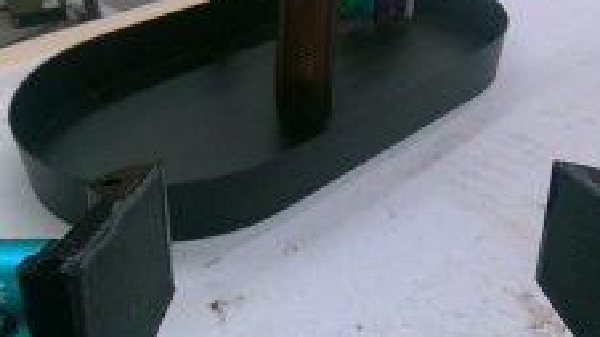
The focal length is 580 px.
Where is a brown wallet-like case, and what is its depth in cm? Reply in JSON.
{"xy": [306, 22], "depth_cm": 25.1}
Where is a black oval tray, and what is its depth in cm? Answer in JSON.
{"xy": [142, 141], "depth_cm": 29.1}
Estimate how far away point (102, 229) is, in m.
0.082
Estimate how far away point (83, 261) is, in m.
0.074
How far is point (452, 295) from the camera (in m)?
0.214
